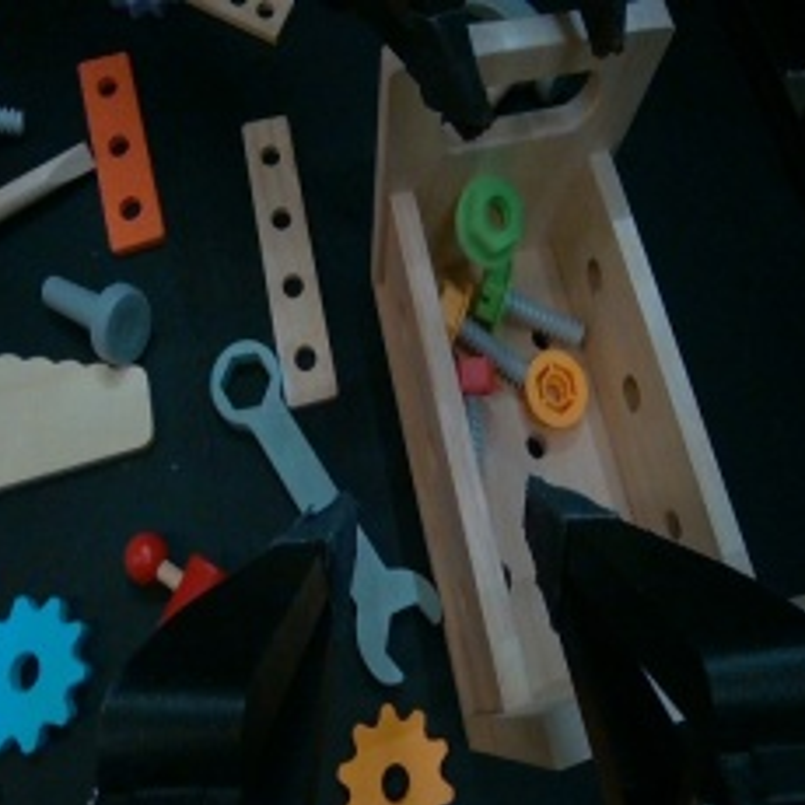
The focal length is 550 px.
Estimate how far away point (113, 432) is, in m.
0.28
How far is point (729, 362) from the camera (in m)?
0.33
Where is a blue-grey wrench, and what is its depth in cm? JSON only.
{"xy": [309, 481], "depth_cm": 28.7}
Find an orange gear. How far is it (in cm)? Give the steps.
Position in the image: (404, 782)
Edge pixels: (341, 785), (449, 785)
Apparent size = 449 - 341 = 108 px
Physical size: about 5.0 cm
Distance from the camera = focal length * physical size / apparent size = 550 * 5.0 / 108 = 25.5 cm
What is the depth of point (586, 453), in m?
0.30
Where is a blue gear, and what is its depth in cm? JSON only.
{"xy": [19, 670], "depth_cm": 25.4}
